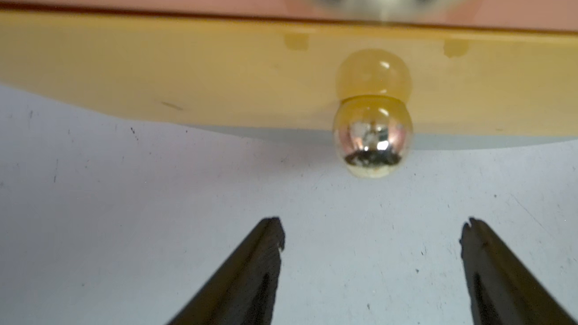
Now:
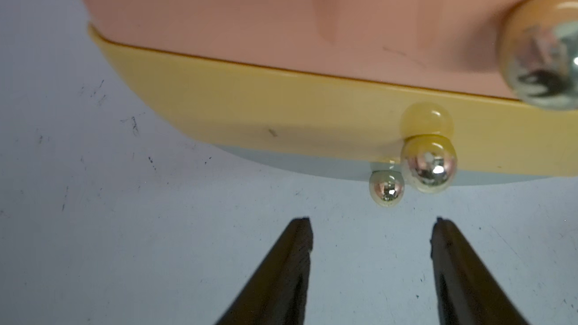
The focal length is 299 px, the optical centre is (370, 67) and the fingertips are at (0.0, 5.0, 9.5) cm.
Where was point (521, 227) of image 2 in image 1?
[549, 195]
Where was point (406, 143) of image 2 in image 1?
[340, 108]
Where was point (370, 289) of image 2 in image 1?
[363, 262]
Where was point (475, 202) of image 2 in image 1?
[490, 166]
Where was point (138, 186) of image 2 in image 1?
[122, 157]
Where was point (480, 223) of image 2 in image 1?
[495, 189]
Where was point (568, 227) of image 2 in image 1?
out of view
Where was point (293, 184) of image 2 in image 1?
[277, 151]
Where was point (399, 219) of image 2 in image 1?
[397, 186]
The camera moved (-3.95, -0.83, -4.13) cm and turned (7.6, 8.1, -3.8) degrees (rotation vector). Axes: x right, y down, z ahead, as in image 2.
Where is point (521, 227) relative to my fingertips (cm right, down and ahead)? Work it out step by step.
Match in image 1: (549, 195)
Lens distortion: small
With the camera's turn undone = (549, 195) rotated by (-7.6, -8.1, 3.8) degrees = (496, 244)
Disparity in x = 496 − 521 = -25 px
Pixels from centre = 496 − 370 = 126 px
Depth = (focal length × move right − pixels from centre × move ahead) ÷ disparity = (299 × (-3.95) − 126 × (-4.13)) ÷ (-25) = (-1181.05 − (-520.38)) ÷ (-25) = -660.67 ÷ (-25) = 26.4 cm
Right of the camera ≈ 13.4 cm
Down from the camera ≈ 13.3 cm
From the fingertips = (right, down, depth) − fingertips = (13.4, 13.3, 26.4) − (0.0, 5.0, 9.5) = (13.4, 8.3, 16.9) cm
Is that point where the fingertips would close? no
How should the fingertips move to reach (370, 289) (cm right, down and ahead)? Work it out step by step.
Match in image 1: (363, 262)
Lens distortion: small
With the camera's turn undone = (363, 262) rotated by (-7.6, -8.1, 3.8) degrees = (301, 326)
Disparity in x = 301 − 370 = -69 px
Pixels from centre = 301 − 370 = -69 px
Depth = (focal length × move right − pixels from centre × move ahead) ÷ disparity = (299 × (-3.95) − (-69) × (-4.13)) ÷ (-69) = (-1181.05 − 284.97) ÷ (-69) = -1466.02 ÷ (-69) = 21.2 cm
Right of the camera ≈ 0.1 cm
Down from the camera ≈ 14.8 cm
From the fingertips = (right, down, depth) − fingertips = (0.1, 14.8, 21.2) − (0.0, 5.0, 9.5) = (0.1, 9.8, 11.7) cm
Is that point where the fingertips would close? no
